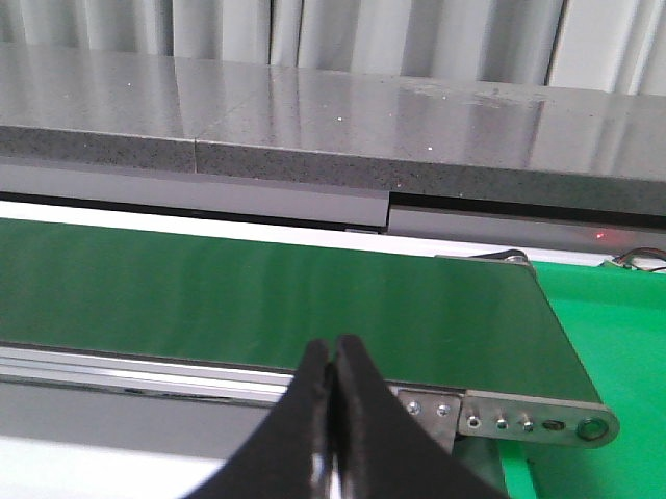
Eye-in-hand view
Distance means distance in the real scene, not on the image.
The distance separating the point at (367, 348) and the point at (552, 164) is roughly 37.4cm.
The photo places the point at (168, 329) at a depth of 30.6cm.
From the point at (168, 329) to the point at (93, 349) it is 4.1cm.
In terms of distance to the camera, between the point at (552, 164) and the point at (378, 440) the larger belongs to the point at (552, 164).
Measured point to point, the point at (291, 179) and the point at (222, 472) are 51.5cm apart.
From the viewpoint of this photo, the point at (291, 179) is 57.2cm away.
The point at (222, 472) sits 6.6cm from the camera.
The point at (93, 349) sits 28.6cm from the camera.
